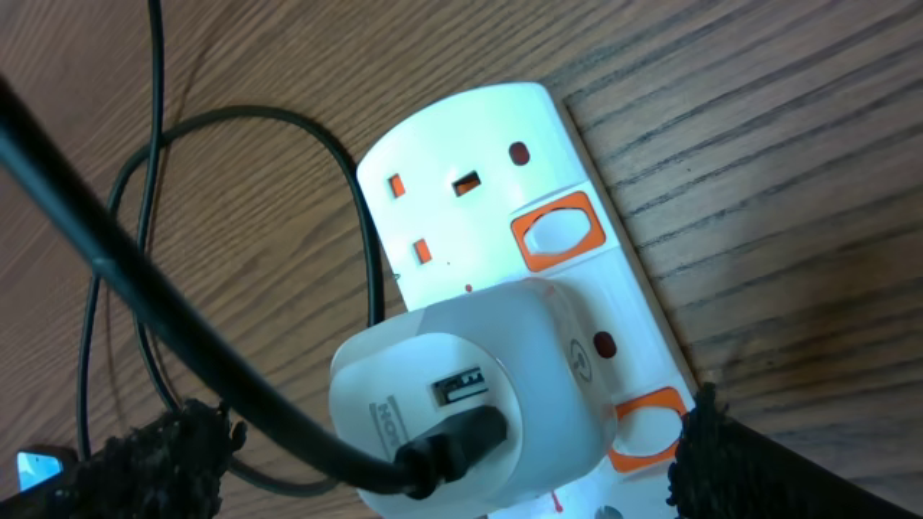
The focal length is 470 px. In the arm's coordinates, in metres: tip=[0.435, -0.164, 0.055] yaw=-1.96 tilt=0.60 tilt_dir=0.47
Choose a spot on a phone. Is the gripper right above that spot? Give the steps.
Phone: pixel (43, 462)
Spot straight below the gripper: (456, 429)
Error right in the image ≈ -0.347 m
Error up in the image ≈ -0.119 m
Image right, in the arm's axes = (cos(yaw), sin(yaw)) = (cos(-1.96), sin(-1.96)) = (-0.379, -0.925)
Image up, in the arm's axes = (-sin(yaw), cos(yaw)) = (0.925, -0.379)
Move = error right × image right + error up × image up = -0.347 × (-0.379, -0.925) + (-0.119) × (0.925, -0.379) = (0.021, 0.366) m
New position = tip + move = (0.435, -0.164) + (0.021, 0.366) = (0.456, 0.202) m
Length of the move = √(0.021² + 0.366²) = 0.367 m
Lined up (within 0.02 m)? 0.367 ≥ 0.02, so no
